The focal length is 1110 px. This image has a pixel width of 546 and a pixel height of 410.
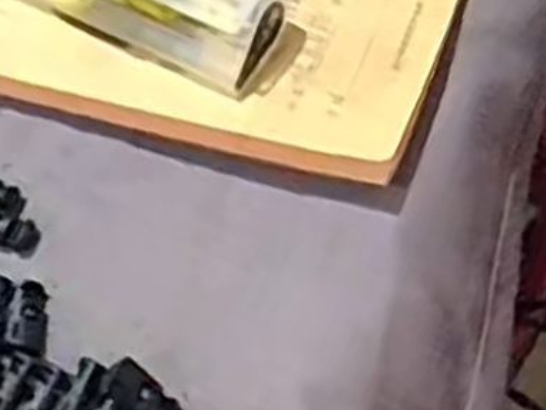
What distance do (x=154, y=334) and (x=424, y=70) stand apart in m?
0.148

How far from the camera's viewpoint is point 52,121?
1.496ft

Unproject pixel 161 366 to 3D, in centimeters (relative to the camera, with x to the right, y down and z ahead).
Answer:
(-4.0, 5.8, 40.3)

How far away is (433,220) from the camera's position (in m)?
0.427

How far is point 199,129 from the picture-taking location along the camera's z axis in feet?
1.425

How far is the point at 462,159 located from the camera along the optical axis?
0.442 meters

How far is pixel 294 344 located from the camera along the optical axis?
401mm

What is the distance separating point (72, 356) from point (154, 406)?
0.125ft

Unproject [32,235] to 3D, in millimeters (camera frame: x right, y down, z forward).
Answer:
(-93, 12, 432)

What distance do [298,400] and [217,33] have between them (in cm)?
15.2

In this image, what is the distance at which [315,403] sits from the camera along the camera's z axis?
387mm

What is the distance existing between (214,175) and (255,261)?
4.1 cm

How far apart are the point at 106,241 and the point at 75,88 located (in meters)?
0.069

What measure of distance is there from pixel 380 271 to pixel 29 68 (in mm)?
171

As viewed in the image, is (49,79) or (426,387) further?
(49,79)

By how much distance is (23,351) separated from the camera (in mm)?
402

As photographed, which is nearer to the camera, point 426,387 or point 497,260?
point 426,387

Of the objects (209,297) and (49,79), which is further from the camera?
(49,79)

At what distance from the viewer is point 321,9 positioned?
0.460 meters

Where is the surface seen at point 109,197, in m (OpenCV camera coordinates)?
(-0.065, -0.003, 0.441)

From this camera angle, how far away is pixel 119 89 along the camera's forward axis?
0.450 m
